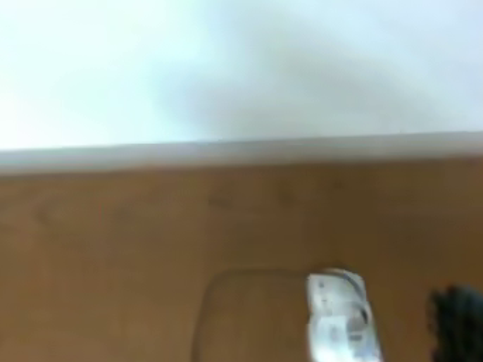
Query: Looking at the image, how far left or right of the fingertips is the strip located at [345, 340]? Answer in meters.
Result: right by 0.160
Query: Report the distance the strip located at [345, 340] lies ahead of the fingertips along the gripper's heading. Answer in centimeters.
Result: 29.4
